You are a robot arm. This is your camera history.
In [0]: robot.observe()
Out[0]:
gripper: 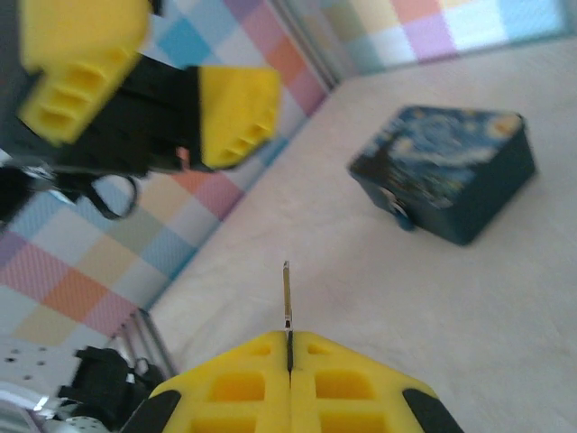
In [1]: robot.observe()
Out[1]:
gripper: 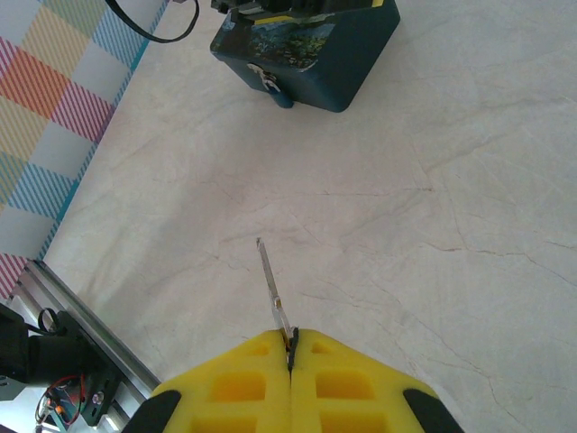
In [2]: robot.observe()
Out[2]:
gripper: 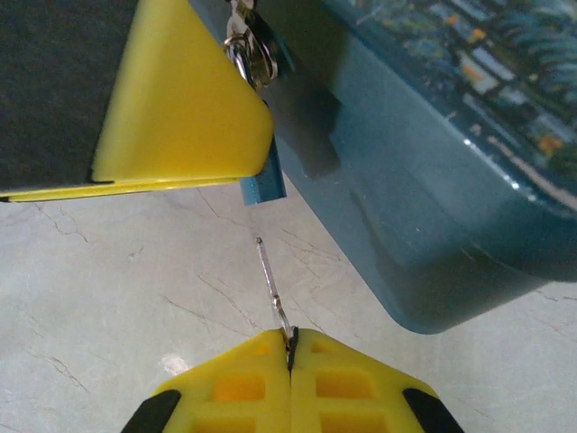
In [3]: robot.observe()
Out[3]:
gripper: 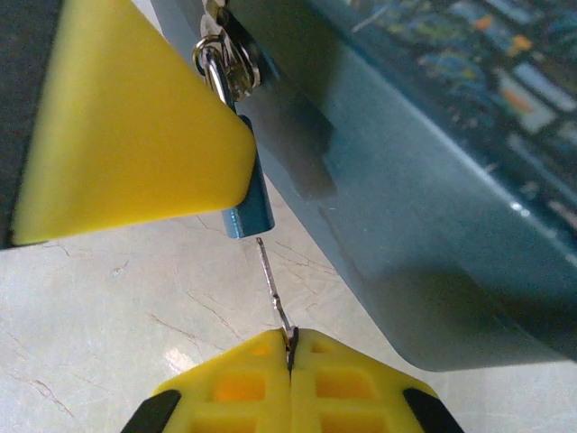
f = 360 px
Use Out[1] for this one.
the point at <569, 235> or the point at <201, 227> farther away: the point at <201, 227>
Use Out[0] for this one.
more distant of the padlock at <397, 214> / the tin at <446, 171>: the padlock
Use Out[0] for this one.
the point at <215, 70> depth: 19.4 cm
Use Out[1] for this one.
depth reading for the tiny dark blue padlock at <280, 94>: 40.0 cm
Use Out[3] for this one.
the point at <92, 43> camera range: 4.0 cm
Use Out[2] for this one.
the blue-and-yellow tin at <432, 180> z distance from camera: 5.2 cm
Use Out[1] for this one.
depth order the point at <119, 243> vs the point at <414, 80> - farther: the point at <119, 243>
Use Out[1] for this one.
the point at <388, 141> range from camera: 33.1 cm
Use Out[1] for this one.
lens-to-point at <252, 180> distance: 41.3 cm
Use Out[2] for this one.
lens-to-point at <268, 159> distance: 8.5 cm
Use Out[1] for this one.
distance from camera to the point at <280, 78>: 36.9 cm
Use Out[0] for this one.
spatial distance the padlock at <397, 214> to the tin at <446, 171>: 8.7 cm
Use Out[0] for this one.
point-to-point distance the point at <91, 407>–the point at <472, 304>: 43.2 cm
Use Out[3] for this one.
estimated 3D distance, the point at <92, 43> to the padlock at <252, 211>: 4.0 cm
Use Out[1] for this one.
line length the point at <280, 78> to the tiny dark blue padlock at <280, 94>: 3.1 cm
